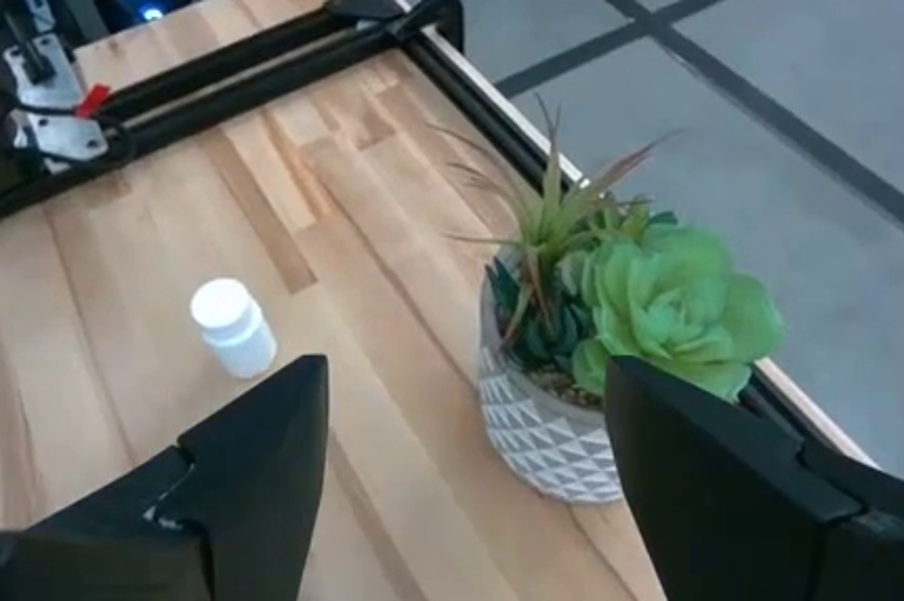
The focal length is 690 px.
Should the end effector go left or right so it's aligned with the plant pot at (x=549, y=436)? Right
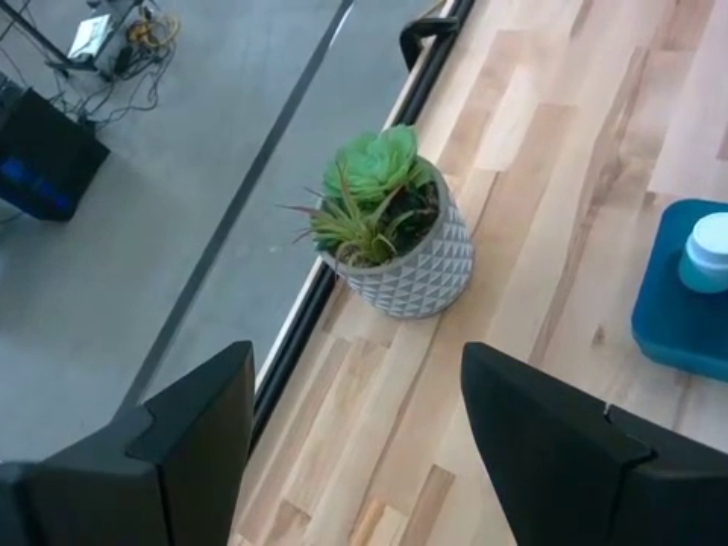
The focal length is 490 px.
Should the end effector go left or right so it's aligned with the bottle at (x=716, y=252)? Right
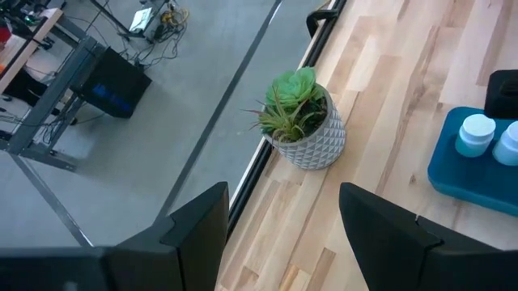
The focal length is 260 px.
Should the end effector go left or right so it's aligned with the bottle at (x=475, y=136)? Right
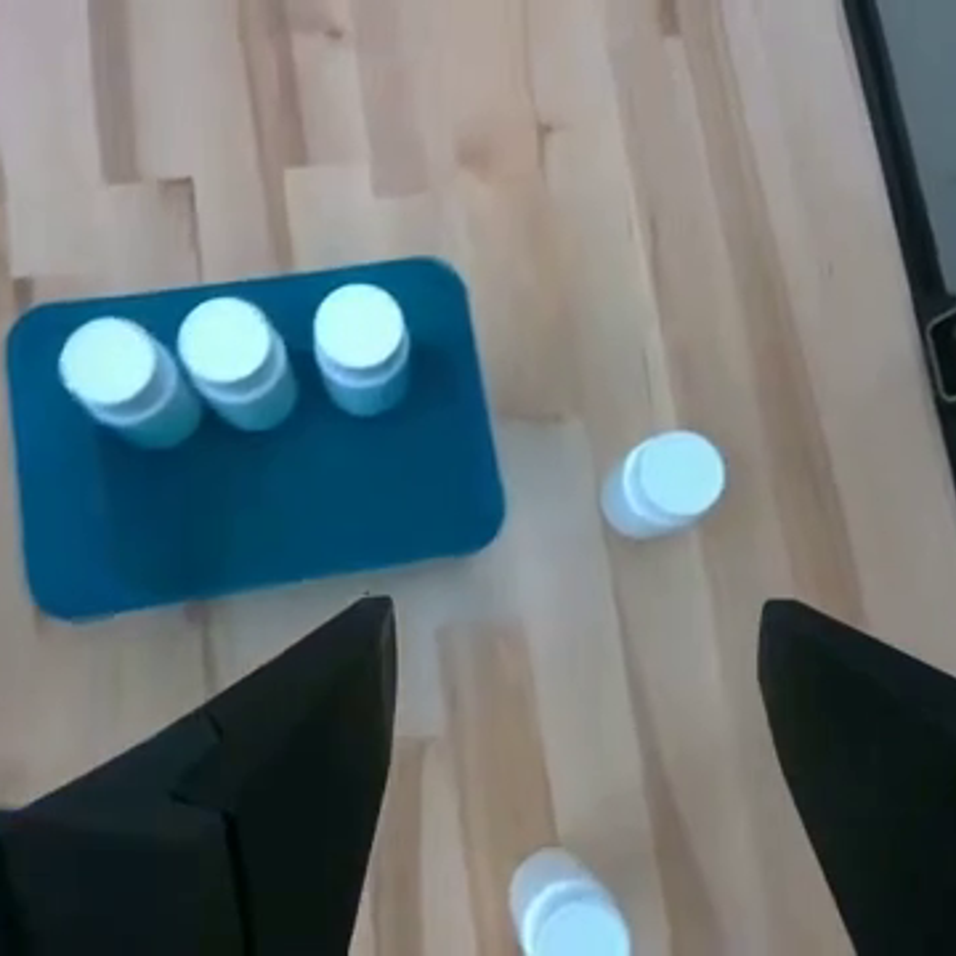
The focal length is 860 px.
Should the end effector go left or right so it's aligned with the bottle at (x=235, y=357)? Left
